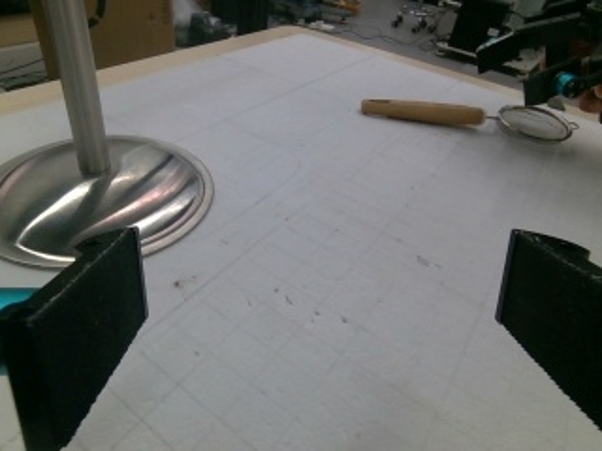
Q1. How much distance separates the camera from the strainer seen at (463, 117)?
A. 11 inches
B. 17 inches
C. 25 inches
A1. B

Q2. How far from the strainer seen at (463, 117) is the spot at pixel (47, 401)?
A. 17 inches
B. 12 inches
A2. A

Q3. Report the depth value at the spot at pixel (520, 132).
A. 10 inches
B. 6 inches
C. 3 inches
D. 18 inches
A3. D

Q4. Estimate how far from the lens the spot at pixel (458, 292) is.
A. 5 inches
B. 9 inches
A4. B

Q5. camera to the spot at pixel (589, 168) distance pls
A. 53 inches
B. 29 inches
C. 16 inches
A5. C

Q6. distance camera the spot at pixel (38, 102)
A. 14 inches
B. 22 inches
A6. A

